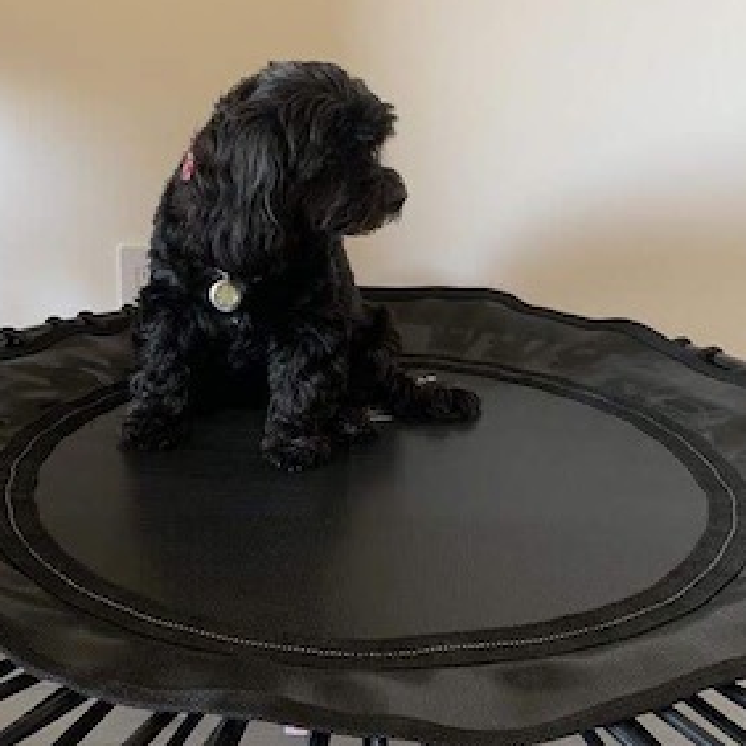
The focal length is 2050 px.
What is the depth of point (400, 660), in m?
1.51
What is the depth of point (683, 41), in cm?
225.3
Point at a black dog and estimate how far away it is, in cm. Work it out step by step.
Location: (276, 276)
Endpoints: (265, 456), (292, 64)
Apparent size = sqrt((292 - 265)^2 + (456 - 64)^2) = 393 px
Real size: about 34.1 cm
Depth = focal length * real size / apparent size = 2050 * 34.1 / 393 = 177.9 cm
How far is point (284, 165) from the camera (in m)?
1.66
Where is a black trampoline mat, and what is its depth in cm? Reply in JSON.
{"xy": [387, 538], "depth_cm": 170.7}
